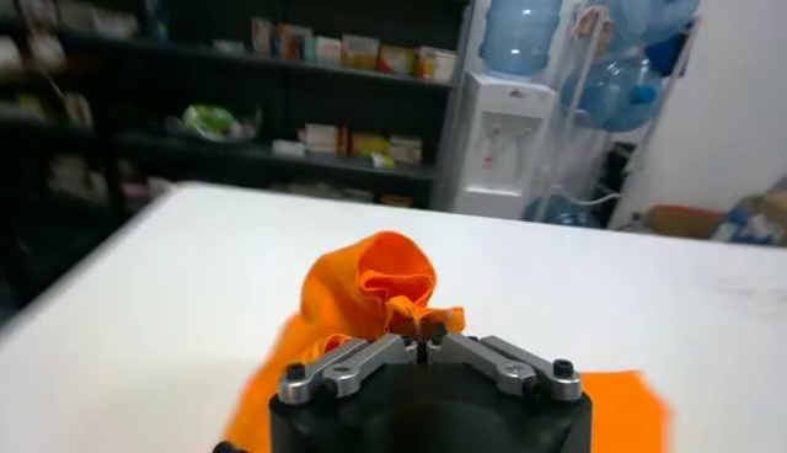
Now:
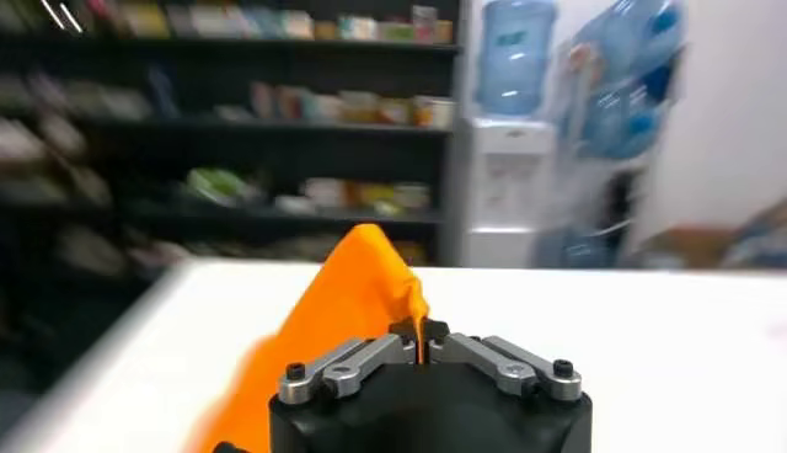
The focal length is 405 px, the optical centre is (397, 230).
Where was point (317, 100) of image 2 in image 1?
[319, 41]
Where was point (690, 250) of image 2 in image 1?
[675, 228]
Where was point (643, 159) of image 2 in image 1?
[638, 134]
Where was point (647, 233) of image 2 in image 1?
[635, 209]
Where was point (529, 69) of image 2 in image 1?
[538, 27]
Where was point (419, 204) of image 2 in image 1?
[414, 159]
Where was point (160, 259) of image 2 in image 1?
[148, 191]
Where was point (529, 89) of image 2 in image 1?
[535, 48]
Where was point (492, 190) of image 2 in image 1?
[488, 150]
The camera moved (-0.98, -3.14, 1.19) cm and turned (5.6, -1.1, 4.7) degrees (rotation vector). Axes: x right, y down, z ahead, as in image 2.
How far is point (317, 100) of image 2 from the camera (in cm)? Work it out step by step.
Match in image 1: (319, 41)
Lens distortion: small
Without the rotation = (319, 41) rotated by (-5.6, 1.1, -4.7) degrees = (317, 94)
Shift in y = 94 − 100 = -6 px, too small to triangulate
Estimated depth ≈ 172.0 cm
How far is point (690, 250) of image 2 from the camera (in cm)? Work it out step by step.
Match in image 1: (675, 228)
Lens distortion: small
Without the rotation = (675, 228) rotated by (-5.6, 1.1, -4.7) degrees = (688, 244)
Shift in y = 244 − 250 = -6 px, too small to triangulate
Estimated depth ≈ 204.5 cm
